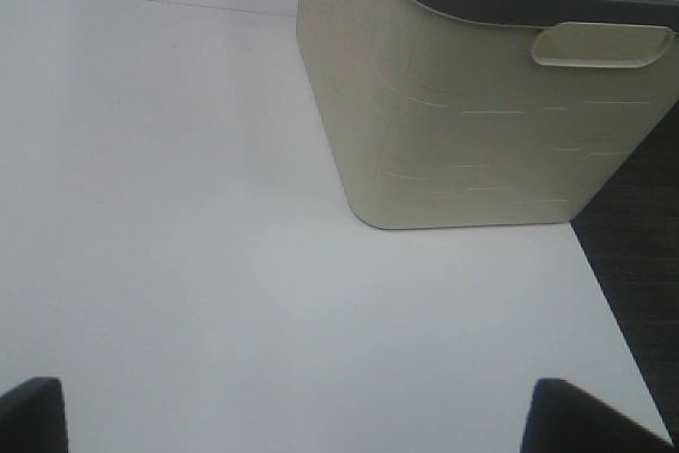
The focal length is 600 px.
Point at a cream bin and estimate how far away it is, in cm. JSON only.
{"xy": [464, 120], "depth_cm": 40.6}
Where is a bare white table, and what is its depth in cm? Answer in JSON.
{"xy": [213, 301], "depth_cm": 42.7}
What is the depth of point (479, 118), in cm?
40.6
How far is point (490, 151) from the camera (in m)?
0.436
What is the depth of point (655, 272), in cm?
172.1
